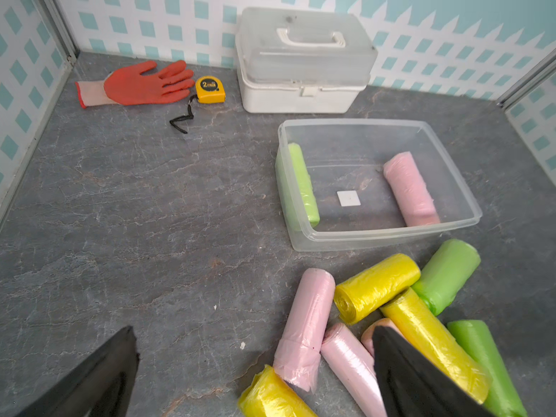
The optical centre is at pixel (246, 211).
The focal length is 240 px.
Relative to the camera, what is the 3D location of the white sticker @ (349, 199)? Give three values in millimetres along the axes x right, y down, z forward.
=> 184, -14, 450
